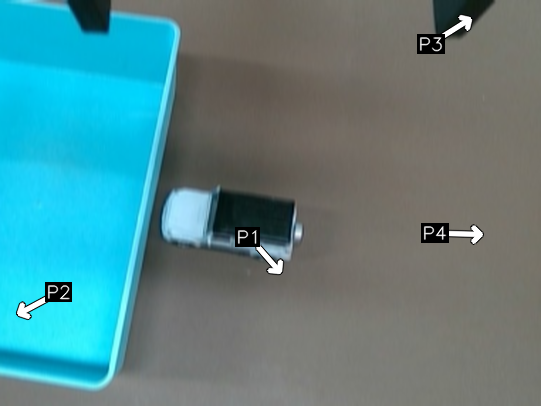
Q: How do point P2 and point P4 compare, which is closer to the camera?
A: point P2
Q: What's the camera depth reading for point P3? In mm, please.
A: ~141 millimetres
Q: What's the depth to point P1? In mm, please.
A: ~533 millimetres
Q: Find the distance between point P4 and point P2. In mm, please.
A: ~455 millimetres
